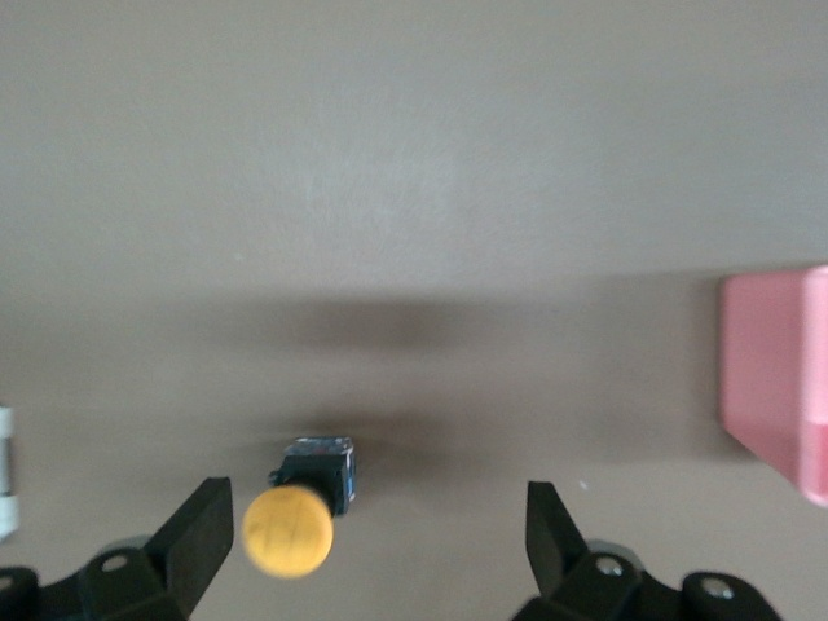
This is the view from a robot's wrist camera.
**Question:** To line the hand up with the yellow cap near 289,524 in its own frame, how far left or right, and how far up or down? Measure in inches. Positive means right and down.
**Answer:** [-1.7, 1.3]

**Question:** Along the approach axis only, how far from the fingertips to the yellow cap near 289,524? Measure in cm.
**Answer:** 4.0

